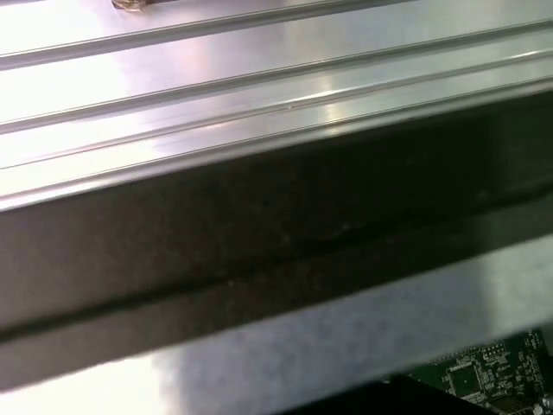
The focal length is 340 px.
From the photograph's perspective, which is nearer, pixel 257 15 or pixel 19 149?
pixel 19 149

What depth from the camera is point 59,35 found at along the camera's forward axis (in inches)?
7.71

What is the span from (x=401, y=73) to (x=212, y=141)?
0.13 m

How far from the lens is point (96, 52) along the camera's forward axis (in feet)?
0.65

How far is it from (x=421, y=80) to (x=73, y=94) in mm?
210

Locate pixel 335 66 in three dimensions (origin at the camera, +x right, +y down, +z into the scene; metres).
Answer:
(0.038, -0.090, 0.213)

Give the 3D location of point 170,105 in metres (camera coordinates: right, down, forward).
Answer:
(-0.061, -0.061, 0.199)

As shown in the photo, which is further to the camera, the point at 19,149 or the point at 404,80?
the point at 404,80

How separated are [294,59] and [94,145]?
0.13m

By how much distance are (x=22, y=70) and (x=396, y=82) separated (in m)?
0.22

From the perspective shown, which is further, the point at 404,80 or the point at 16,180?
the point at 404,80

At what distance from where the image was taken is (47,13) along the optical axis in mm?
196

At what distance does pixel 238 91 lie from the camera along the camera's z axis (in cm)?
20.5

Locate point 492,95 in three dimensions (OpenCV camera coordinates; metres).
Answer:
(0.142, -0.075, 0.221)

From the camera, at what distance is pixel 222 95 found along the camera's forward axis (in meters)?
0.20

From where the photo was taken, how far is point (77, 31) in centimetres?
19.7

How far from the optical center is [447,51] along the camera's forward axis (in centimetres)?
22.3

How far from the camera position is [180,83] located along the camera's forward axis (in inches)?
7.91

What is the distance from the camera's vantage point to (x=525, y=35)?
0.23 meters

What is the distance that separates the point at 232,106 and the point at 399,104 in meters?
0.10

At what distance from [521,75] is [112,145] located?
263 millimetres
